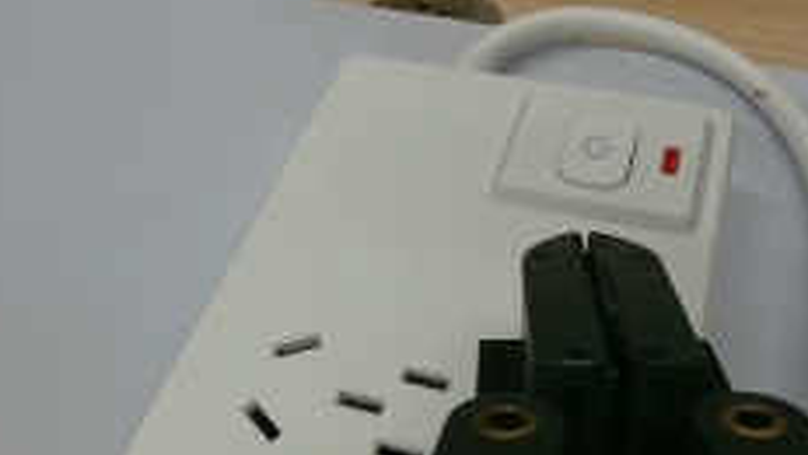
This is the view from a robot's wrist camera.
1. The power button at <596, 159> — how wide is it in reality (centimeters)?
1.3
